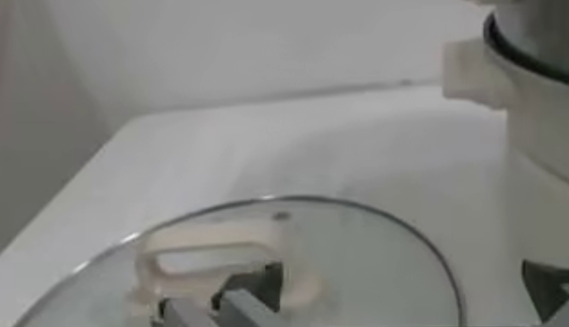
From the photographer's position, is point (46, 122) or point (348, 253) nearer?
point (348, 253)

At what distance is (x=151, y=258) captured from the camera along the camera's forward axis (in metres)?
0.35

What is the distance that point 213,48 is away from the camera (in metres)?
0.71

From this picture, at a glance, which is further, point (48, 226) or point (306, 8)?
point (306, 8)

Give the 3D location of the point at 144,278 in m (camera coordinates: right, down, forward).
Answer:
(-0.079, 0.066, 0.363)

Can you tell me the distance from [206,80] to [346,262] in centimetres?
38.2

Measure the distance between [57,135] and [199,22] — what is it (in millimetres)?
242

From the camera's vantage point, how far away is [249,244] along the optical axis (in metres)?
0.34

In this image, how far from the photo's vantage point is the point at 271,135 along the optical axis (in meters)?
0.63

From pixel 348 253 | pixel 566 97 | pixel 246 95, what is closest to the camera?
pixel 566 97

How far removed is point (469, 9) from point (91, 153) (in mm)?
498

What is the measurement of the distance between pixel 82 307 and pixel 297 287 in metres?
0.16

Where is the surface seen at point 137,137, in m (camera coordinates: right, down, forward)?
(-0.158, -0.030, 0.685)

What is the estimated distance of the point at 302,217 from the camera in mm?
471

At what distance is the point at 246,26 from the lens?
689mm

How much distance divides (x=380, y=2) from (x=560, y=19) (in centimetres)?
42.0

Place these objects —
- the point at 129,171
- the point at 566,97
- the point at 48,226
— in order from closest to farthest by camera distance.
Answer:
the point at 566,97 < the point at 48,226 < the point at 129,171

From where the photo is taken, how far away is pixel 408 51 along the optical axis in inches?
26.52

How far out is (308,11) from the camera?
670mm

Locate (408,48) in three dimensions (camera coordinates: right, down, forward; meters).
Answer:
(0.143, -0.133, 0.672)

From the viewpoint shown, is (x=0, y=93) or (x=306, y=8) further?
(x=0, y=93)

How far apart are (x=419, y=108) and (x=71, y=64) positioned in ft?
1.35

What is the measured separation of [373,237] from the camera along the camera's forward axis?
16.84 inches
